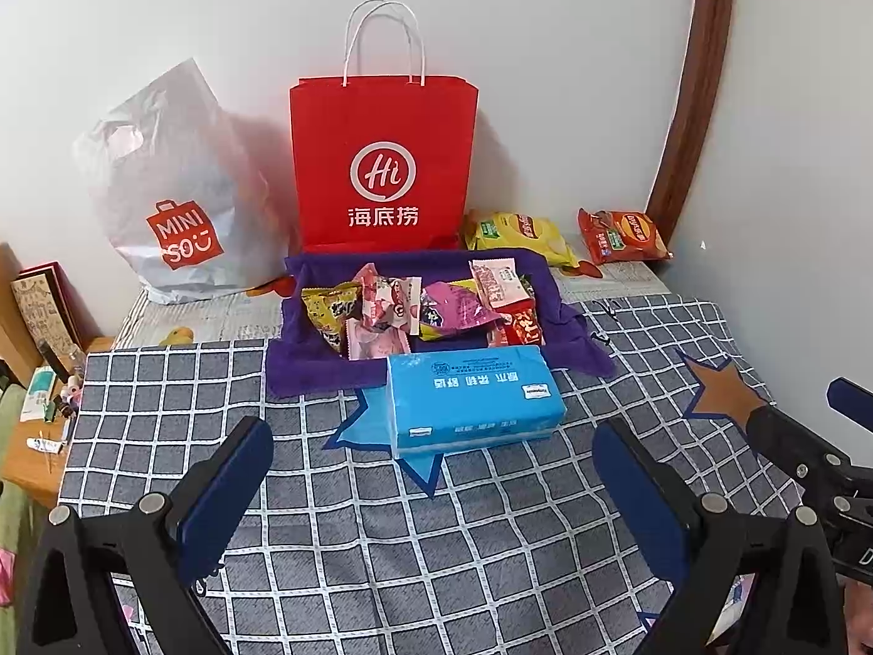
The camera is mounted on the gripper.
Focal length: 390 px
If the camera pans left, does the white plastic bag at (179, 196) leave the frame earlier or later than whatever is at the centre right now?

later

Pushing the orange chip bag at (614, 236) from its right side in the image, would it travel toward the middle or the edge of the photo?

the middle

Say the white plastic bag at (179, 196) is blown leftward. Does it drift toward the middle or the edge of the image?

the edge

